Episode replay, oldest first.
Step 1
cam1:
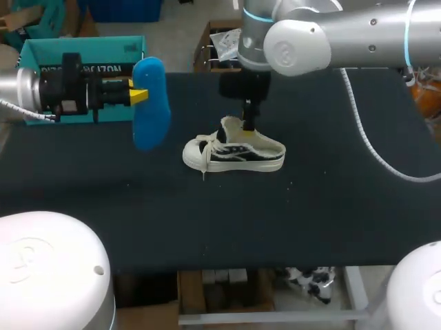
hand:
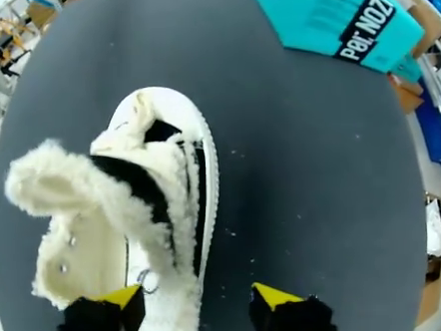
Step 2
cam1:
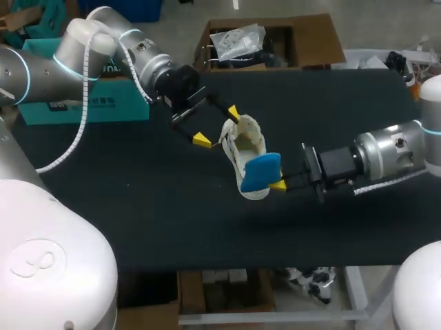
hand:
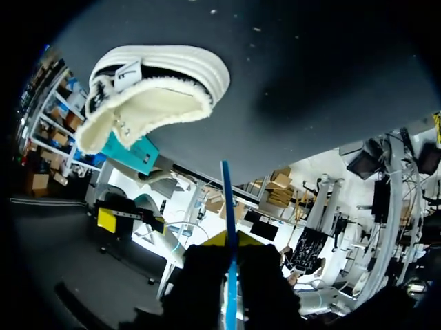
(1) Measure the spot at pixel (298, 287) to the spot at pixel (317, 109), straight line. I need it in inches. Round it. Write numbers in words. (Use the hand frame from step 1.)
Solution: Eight inches.
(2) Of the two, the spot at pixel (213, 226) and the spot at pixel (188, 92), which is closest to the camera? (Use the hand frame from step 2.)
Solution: The spot at pixel (188, 92).
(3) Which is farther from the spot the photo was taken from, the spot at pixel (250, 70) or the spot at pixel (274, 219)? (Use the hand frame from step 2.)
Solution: The spot at pixel (274, 219).
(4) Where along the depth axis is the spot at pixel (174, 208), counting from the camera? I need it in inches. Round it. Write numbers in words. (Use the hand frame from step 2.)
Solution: One hundred twenty-five inches.
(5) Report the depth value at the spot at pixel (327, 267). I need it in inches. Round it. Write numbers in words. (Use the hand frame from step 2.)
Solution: One hundred eleven inches.
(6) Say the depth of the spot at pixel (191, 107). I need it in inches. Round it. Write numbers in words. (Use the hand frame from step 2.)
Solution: Six inches.
